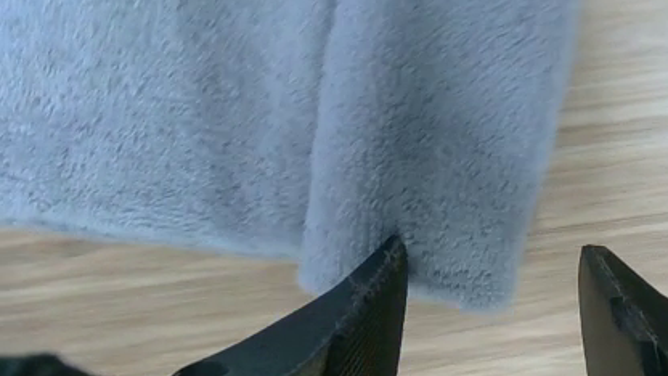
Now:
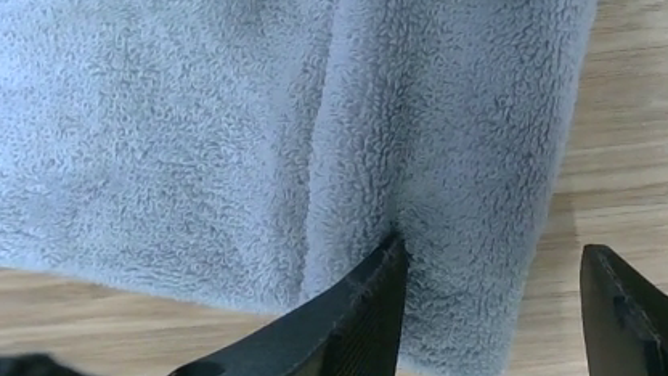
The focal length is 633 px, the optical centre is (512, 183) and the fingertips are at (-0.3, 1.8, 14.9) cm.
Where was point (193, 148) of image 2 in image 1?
[191, 83]
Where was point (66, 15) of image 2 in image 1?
out of view
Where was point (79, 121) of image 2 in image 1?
[70, 54]
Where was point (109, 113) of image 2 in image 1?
[103, 45]
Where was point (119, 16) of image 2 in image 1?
out of view
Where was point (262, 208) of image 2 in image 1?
[265, 141]
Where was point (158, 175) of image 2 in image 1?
[155, 112]
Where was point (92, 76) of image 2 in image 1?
[85, 6]
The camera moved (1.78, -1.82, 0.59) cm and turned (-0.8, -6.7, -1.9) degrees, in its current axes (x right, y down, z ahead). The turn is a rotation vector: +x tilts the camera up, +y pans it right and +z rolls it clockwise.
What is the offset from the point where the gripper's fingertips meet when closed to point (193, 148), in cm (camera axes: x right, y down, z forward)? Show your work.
Same point in image 1: (191, 83)
Lens distortion: small
With the camera's turn undone = (191, 83) rotated by (0.8, 6.7, 1.9) degrees = (282, 70)
Shift in x = 282 − 193 = 89 px
Pixels from centre = 282 − 512 = -230 px
Depth = (focal length × move right − pixels from centre × move ahead) ÷ shift = (633 × 1.78 − (-230) × 0.59) ÷ 89 = (1126.74 − (-135.7)) ÷ 89 = 1262.44 ÷ 89 = 14.2 cm
Right of the camera = (x − centre x) × depth ÷ focal length = (193 − 512) × 14.2 ÷ 633 = -7.2 cm
Down from the camera = (y − centre y) × depth ÷ focal length = (148 − 183) × 14.2 ÷ 633 = -0.8 cm
Offset = (right, down, depth) − fingertips = (-7.2, -0.8, 14.2) − (-0.3, 1.8, 14.9) = (-6.9, -2.6, -0.7) cm
Between the fingers? no
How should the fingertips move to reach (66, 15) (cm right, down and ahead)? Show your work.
Same point in image 1: out of view, so can't triangulate
Estimated depth ≈ 13.3 cm
Right of the camera = (x − centre x) × depth ÷ focal length = (66 − 512) × 13.3 ÷ 633 = -9.4 cm
Down from the camera = (y − centre y) × depth ÷ focal length = (15 − 183) × 13.3 ÷ 633 = -3.5 cm
Offset = (right, down, depth) − fingertips = (-9.4, -3.5, 13.3) − (-0.3, 1.8, 14.9) = (-9.1, -5.3, -1.6) cm
Between the fingers? no
